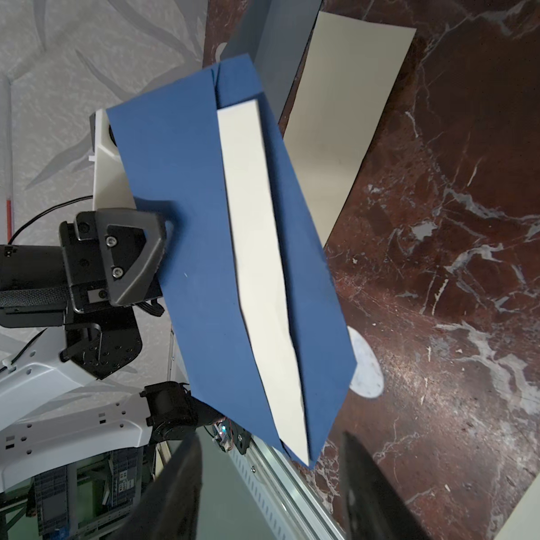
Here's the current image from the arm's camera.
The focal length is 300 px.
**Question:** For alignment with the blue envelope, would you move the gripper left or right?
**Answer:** left

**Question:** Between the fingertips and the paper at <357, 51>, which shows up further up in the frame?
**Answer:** the paper at <357, 51>

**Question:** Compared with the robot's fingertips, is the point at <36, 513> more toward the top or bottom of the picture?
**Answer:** bottom

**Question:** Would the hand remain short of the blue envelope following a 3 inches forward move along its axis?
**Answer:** yep

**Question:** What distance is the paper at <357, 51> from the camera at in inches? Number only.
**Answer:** 12

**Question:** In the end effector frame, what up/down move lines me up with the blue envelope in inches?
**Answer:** 3 up

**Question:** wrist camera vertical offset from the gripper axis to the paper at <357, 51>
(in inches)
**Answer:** 5 up

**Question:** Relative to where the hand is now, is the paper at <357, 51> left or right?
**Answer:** right

